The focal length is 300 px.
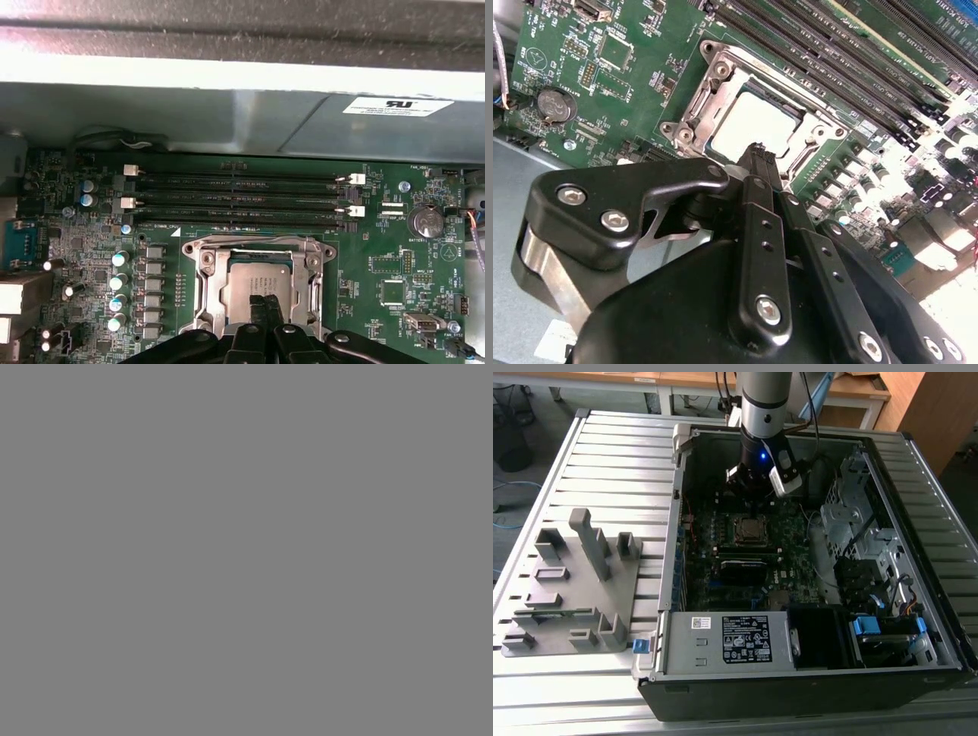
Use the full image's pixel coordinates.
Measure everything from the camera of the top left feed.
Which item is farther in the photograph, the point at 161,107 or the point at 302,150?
the point at 302,150

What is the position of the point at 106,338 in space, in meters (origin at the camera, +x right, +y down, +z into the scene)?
(-0.089, 0.101, 0.196)

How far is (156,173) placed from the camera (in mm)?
201

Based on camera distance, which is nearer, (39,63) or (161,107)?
(39,63)

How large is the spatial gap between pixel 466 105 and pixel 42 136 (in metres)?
0.201

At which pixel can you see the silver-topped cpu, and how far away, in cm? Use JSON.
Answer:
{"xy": [250, 283], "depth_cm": 19.3}

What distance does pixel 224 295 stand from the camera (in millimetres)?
194

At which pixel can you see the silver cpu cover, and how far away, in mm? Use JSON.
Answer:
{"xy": [208, 283], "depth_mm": 194}

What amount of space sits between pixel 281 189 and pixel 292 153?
0.027 meters

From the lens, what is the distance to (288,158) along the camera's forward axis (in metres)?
0.201

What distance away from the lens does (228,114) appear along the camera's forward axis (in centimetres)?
13.1

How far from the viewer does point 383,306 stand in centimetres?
20.3

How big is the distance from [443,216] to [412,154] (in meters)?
0.062

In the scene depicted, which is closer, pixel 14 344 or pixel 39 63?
pixel 39 63

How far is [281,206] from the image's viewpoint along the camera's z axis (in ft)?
0.660

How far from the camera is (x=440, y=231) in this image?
0.201 meters

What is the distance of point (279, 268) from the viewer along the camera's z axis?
0.634 ft

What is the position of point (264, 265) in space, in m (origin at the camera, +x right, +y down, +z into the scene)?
(0.014, 0.051, 0.193)

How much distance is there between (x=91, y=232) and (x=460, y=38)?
21.0cm
